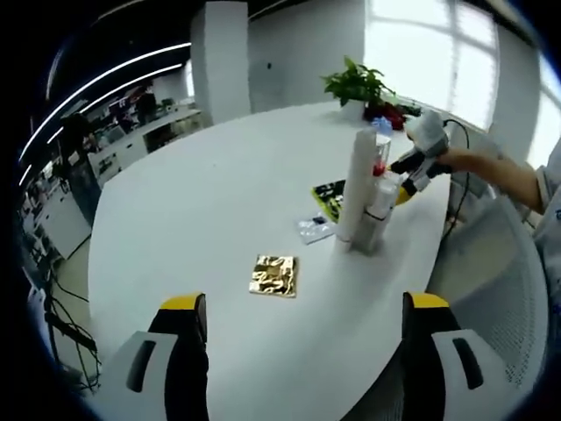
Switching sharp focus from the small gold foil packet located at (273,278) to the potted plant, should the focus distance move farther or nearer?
farther
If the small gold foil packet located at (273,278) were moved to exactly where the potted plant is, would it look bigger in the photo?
no
